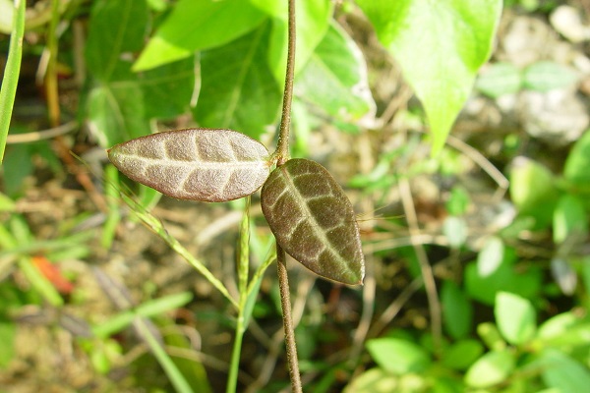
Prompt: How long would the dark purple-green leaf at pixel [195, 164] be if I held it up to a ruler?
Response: Maybe 1.2 inches.

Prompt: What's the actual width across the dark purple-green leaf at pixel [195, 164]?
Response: I'd say 0.5 inches.

